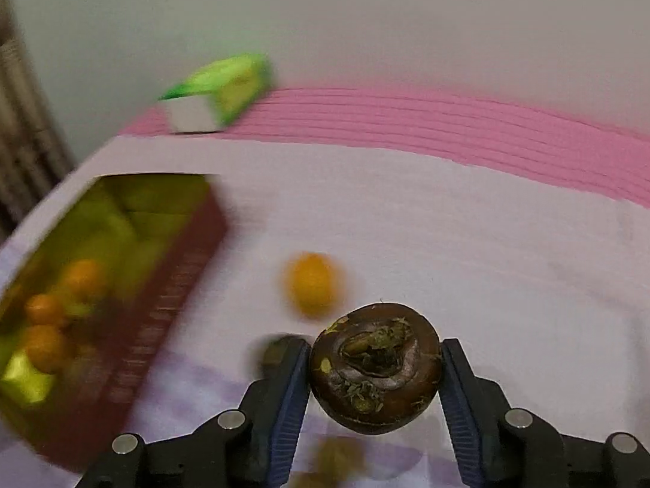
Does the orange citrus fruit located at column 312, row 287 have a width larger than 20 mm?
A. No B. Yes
B.
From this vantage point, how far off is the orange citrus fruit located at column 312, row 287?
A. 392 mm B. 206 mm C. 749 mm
B.
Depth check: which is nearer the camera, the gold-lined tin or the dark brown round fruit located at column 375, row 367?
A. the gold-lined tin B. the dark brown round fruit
B.
